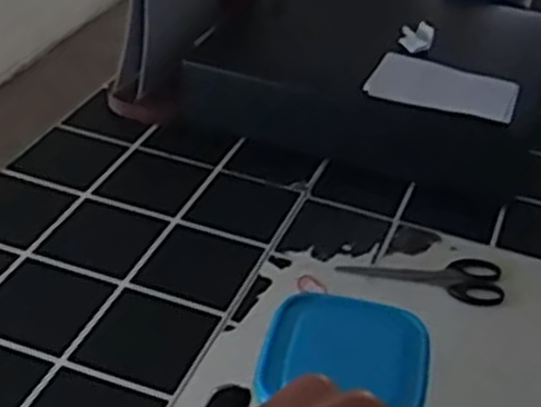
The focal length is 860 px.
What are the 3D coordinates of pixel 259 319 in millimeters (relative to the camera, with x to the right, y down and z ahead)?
(-9, 98, 733)

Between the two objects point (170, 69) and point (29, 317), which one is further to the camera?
point (170, 69)

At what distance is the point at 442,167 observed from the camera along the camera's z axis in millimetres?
890

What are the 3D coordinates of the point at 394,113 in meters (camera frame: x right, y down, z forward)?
(0.128, -0.092, 0.876)

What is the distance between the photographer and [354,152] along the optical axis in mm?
915

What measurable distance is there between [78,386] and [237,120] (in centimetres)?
37.0

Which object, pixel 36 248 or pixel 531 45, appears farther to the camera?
pixel 531 45

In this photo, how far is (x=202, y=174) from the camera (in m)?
0.915

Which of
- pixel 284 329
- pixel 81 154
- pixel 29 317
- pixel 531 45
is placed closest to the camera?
pixel 284 329

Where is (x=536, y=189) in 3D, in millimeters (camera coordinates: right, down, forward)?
(275, -14, 874)

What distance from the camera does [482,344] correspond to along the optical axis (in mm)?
746

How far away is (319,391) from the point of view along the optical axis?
0.839 ft

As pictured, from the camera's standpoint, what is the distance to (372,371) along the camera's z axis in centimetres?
51.1

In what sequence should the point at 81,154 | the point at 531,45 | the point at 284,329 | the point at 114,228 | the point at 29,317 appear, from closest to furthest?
1. the point at 284,329
2. the point at 29,317
3. the point at 114,228
4. the point at 81,154
5. the point at 531,45

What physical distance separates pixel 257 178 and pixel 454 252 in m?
0.229

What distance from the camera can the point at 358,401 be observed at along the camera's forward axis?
0.766 feet

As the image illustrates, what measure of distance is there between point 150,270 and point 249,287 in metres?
0.095

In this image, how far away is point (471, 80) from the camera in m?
0.904

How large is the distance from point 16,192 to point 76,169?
65mm

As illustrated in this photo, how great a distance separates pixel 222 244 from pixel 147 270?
0.076m

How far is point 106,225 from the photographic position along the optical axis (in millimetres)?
835

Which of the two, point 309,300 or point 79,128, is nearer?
point 309,300

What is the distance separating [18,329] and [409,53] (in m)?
0.506
